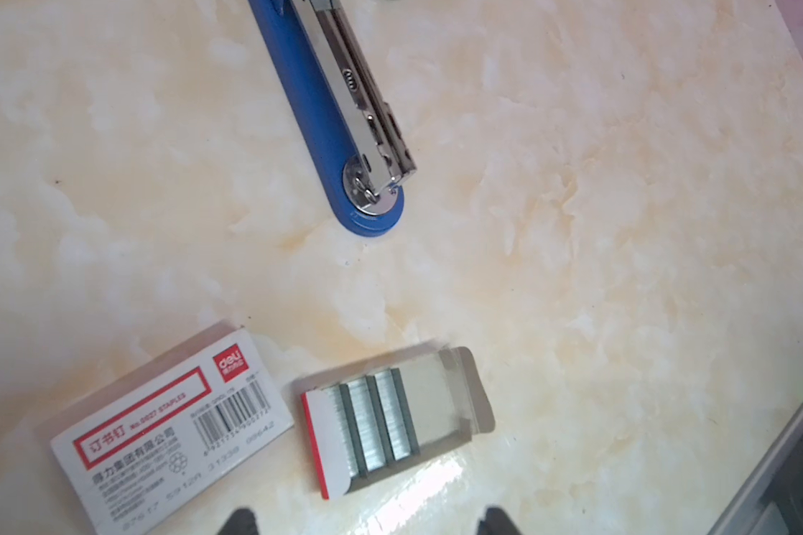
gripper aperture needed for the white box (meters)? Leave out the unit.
0.046
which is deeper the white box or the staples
staples
